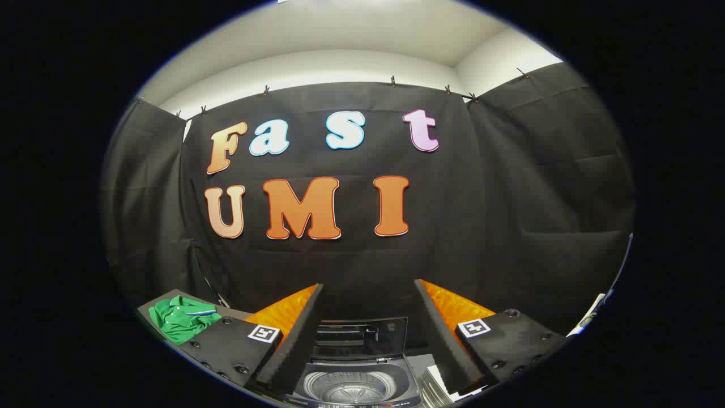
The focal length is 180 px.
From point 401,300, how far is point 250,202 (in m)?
0.994

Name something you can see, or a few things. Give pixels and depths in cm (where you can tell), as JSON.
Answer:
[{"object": "dark table", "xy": [175, 293]}, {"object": "washing machine", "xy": [356, 386]}, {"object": "green shirt", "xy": [181, 318]}, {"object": "black cloth wall", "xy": [510, 198], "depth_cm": 77.3}]

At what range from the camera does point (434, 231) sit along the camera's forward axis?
89.5 cm

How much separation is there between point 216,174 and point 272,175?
39.8cm

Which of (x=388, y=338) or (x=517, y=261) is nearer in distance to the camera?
(x=388, y=338)

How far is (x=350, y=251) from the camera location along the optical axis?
0.851 meters

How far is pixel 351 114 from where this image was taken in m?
0.857

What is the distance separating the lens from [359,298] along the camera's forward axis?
84.5cm

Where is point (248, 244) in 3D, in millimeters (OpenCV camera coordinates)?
(-632, 226, 797)

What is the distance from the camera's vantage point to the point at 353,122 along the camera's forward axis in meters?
0.858

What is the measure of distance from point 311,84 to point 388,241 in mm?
1141

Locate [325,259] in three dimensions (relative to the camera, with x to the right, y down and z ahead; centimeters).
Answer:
(-20.5, 28.8, 83.7)

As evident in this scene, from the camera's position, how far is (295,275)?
0.819 metres

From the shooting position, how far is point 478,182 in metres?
0.911

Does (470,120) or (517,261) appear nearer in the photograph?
(517,261)

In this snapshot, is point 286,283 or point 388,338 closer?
point 388,338

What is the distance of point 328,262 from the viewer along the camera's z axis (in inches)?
32.99

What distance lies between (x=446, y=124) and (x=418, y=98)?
0.831 ft
